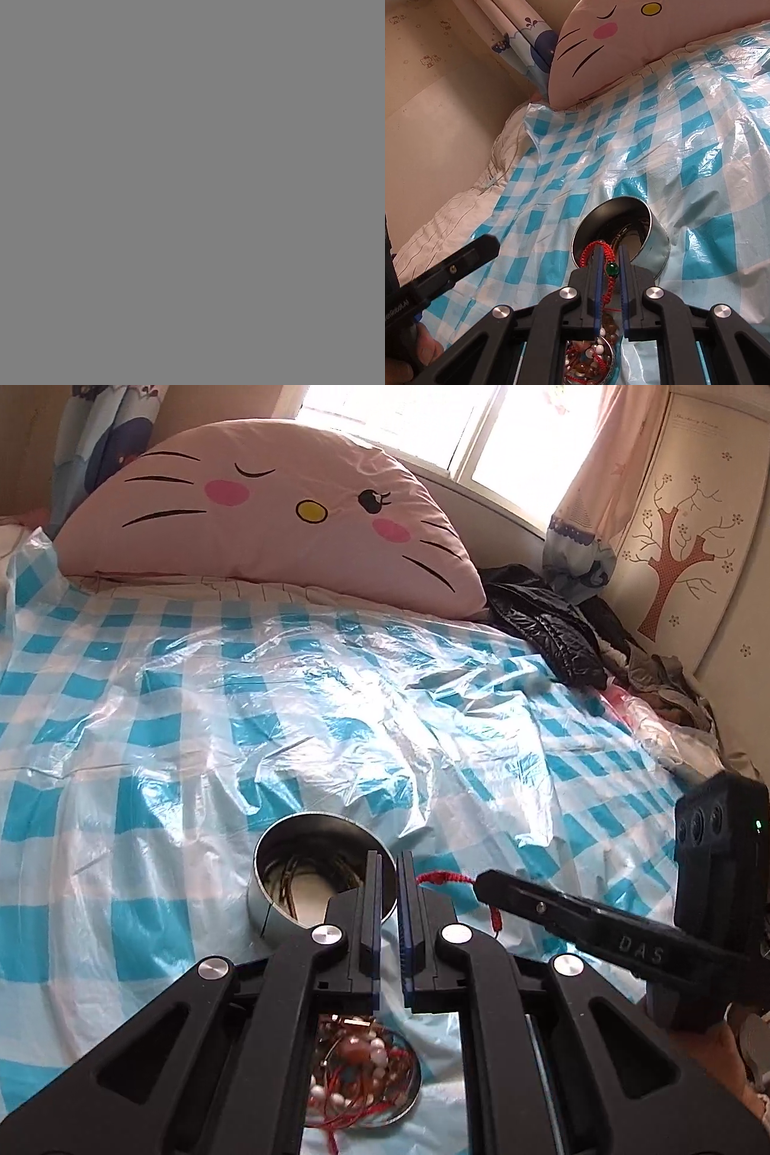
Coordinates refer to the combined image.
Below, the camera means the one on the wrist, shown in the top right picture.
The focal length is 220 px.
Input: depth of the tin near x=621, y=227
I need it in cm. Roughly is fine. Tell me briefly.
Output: The z-distance from the camera to the tin near x=621, y=227 is 26cm.
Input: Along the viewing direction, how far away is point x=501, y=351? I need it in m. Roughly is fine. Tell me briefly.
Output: Point x=501, y=351 appears at a camera distance of 0.05m.
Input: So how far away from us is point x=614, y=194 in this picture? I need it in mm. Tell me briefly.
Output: Seen from the camera, point x=614, y=194 lies at a depth of 314mm.
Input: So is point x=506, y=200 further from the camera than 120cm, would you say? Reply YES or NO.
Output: NO
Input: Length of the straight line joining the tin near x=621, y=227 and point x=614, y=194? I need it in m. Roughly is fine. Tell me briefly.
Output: Taking depth into account, the tin near x=621, y=227 and point x=614, y=194 are 0.07m apart.
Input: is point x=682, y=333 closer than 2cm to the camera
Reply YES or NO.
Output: NO
